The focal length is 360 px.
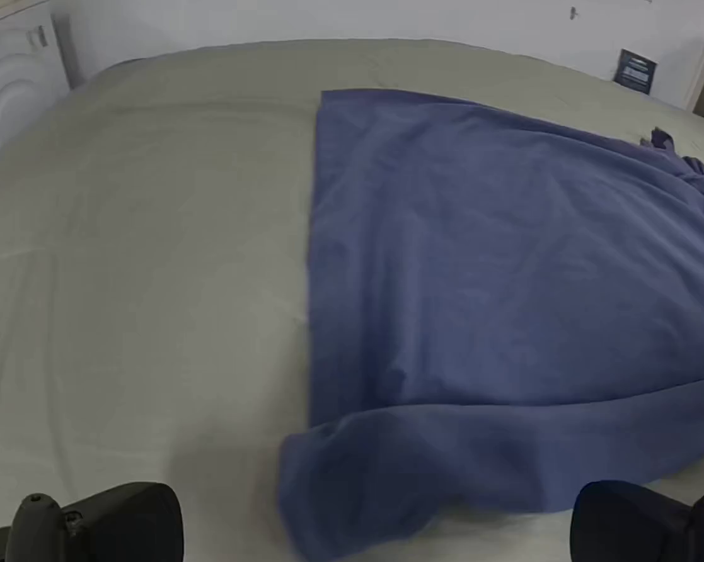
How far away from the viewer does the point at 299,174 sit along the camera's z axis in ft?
0.939

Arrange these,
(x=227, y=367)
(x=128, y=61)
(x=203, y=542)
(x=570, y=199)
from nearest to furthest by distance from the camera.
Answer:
(x=203, y=542) → (x=227, y=367) → (x=570, y=199) → (x=128, y=61)

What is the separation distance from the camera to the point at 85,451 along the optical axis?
5.38 inches

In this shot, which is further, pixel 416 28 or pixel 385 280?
pixel 416 28

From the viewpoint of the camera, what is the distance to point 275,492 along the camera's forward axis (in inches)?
5.26

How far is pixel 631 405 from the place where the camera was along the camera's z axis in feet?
0.480

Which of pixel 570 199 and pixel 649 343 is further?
pixel 570 199

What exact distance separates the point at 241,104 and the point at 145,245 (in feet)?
0.833

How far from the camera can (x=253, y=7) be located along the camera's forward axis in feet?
2.687

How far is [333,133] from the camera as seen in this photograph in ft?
1.097

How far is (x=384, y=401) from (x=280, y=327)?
0.225 ft

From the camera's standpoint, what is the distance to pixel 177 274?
0.698 ft

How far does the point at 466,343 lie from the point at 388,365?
46 millimetres

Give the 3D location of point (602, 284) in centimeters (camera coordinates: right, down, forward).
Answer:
(17.7, -0.1, 21.4)

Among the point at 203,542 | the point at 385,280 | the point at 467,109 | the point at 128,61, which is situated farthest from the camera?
the point at 128,61

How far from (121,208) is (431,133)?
11.82 inches

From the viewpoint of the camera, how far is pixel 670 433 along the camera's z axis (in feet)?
0.438

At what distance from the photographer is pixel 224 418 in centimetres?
15.5

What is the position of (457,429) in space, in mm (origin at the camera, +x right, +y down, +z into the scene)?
(45, 63, 140)

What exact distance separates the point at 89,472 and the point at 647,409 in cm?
29.7

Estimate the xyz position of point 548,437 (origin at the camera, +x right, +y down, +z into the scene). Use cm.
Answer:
(9.0, 7.1, 13.7)

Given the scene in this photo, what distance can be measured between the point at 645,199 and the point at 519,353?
0.278 metres
